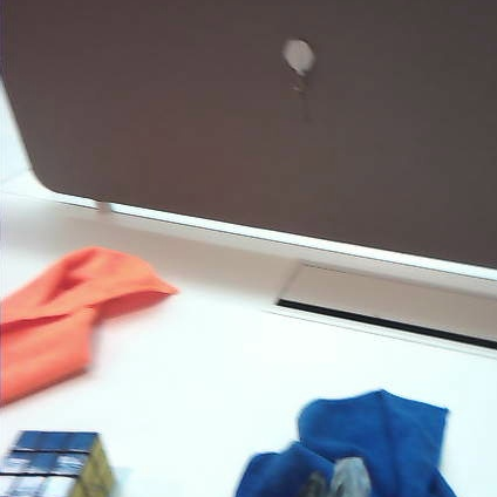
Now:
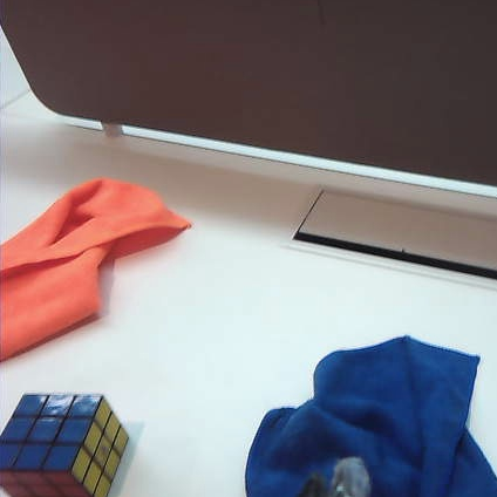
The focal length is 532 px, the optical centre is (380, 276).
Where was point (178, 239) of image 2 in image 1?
[166, 303]
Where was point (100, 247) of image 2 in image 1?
[91, 307]
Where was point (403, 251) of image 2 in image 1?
[376, 317]
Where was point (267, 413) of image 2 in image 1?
[250, 457]
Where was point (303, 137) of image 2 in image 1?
[286, 217]
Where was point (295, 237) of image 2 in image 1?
[277, 303]
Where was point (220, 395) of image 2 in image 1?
[205, 443]
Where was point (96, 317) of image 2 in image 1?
[84, 371]
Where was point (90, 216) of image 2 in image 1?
[83, 279]
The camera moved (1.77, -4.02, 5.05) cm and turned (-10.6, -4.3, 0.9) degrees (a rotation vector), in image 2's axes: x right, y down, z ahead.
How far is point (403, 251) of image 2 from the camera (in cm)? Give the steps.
In image 1: (376, 317)
Lens distortion: small
With the camera's turn undone = (376, 317) rotated by (10.6, 4.3, -0.9) degrees = (416, 218)
Parallax in y = 218 − 251 = -33 px
Pixels from centre = 218 − 276 = -58 px
Depth = (focal length × move down − pixels from centre × move ahead) / parallax = (532 × (-4.02) − (-58) × 5.05) / (-33) = (-2138.64 − (-292.9)) / (-33) = -1845.74 / (-33) = 55.9 cm
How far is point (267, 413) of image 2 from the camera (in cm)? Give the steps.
In image 1: (250, 457)
Lens distortion: small
With the camera's turn undone = (250, 457) rotated by (10.6, 4.3, -0.9) degrees = (298, 352)
Parallax in y = 352 − 413 = -61 px
Pixels from centre = 352 − 276 = 76 px
Depth = (focal length × move down − pixels from centre × move ahead) / parallax = (532 × (-4.02) − 76 × 5.05) / (-61) = (-2138.64 − 383.8) / (-61) = -2522.44 / (-61) = 41.4 cm
